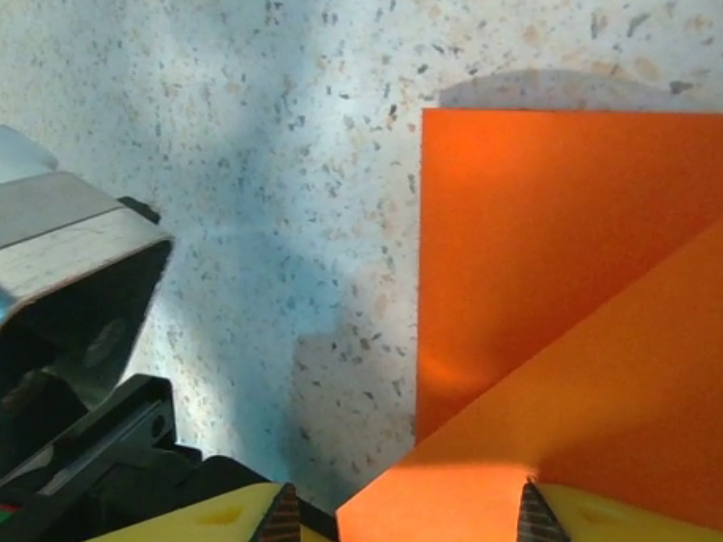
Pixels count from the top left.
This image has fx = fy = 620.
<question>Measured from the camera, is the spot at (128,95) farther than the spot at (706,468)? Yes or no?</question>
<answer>yes</answer>
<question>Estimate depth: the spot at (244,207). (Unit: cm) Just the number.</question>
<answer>16.9</answer>
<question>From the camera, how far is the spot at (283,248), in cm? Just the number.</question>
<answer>15.7</answer>
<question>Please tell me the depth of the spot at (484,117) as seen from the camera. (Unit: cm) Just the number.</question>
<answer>9.8</answer>
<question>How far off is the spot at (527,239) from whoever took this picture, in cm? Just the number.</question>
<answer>9.5</answer>
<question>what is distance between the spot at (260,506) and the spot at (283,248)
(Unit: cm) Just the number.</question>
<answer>8.4</answer>
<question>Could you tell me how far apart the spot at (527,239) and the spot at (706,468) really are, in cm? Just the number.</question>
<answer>4.0</answer>
